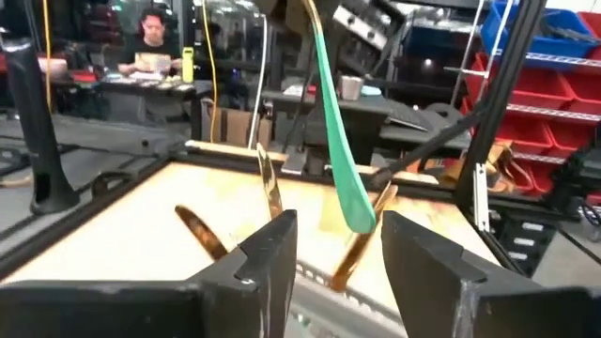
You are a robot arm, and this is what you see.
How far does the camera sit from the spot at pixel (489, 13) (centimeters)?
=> Around 213.0 cm.
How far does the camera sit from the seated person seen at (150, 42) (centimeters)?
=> Around 257.4 cm.
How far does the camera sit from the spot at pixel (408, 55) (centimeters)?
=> Around 335.7 cm.
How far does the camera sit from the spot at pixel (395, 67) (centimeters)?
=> Around 341.8 cm.
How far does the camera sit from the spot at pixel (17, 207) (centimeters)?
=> Around 193.9 cm.
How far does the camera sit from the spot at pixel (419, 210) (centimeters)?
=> Around 68.4 cm.
